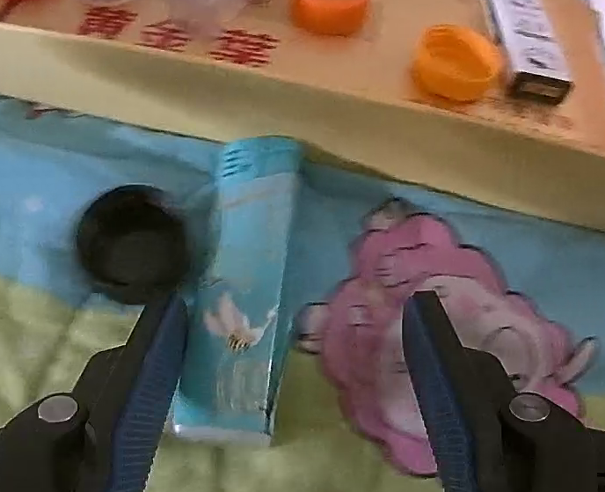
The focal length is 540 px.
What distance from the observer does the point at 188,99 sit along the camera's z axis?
0.143 m

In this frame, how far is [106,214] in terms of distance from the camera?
13.2cm

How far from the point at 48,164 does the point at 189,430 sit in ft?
0.292

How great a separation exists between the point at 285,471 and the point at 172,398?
30 millimetres

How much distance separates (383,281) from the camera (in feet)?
0.463

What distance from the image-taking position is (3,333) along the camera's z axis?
0.401 ft

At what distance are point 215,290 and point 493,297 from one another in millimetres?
74

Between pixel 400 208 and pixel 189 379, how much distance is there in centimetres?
7.6

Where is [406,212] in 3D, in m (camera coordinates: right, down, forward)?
(0.030, -0.009, 0.152)

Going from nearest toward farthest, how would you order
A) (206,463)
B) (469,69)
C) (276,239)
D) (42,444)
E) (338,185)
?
(42,444)
(206,463)
(276,239)
(338,185)
(469,69)

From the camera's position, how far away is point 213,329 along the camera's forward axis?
121 mm

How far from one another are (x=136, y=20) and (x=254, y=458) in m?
0.155

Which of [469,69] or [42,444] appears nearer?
[42,444]

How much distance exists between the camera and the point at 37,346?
122 mm

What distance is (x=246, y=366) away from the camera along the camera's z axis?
11.8 centimetres

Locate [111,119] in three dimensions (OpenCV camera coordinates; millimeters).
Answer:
(-60, -38, 158)

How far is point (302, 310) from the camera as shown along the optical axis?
13.5cm

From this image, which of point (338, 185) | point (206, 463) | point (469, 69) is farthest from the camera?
point (469, 69)

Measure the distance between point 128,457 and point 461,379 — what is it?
0.057m

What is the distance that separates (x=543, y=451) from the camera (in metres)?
0.071

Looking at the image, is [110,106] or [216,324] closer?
[216,324]

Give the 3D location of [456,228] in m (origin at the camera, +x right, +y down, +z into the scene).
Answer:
(0.044, -0.004, 0.151)

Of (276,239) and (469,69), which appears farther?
(469,69)
